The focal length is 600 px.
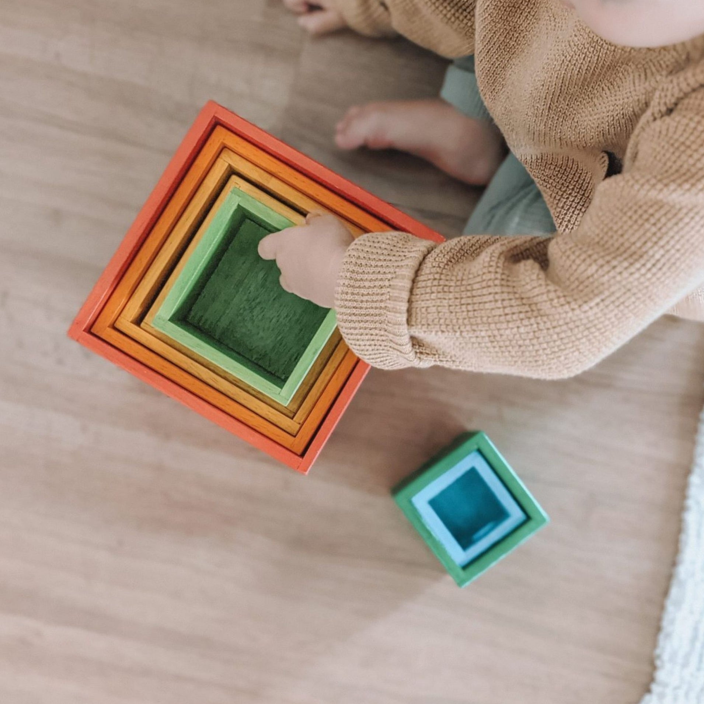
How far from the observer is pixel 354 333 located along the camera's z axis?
0.43 metres

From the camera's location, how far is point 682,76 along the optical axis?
33cm

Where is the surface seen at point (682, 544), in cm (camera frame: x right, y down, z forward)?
(38, 22, 69)

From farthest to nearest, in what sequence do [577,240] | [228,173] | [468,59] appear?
[468,59] > [228,173] > [577,240]

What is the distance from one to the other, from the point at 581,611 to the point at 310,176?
1.89ft

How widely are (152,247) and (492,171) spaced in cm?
40

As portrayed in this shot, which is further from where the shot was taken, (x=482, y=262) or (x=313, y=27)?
(x=313, y=27)

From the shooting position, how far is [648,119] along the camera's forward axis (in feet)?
1.18

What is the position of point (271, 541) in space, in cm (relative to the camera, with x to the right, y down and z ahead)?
(-9, 22, 68)

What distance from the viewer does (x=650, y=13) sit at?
0.28 meters

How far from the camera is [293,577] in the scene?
27.0 inches

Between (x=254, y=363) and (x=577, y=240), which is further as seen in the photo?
(x=254, y=363)

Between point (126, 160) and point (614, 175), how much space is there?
0.52 metres

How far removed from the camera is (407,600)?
2.26 ft

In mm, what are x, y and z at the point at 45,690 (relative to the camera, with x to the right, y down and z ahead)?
(-345, 381, 674)

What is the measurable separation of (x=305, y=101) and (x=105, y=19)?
9.5 inches

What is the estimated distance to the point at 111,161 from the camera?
2.19 feet

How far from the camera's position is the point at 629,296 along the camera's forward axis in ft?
1.14

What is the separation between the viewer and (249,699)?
683 millimetres

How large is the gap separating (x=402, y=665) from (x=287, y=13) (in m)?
0.76

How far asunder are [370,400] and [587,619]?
361mm

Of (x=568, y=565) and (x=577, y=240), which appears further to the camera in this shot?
(x=568, y=565)

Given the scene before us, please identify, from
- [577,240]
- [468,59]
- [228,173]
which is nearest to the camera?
[577,240]
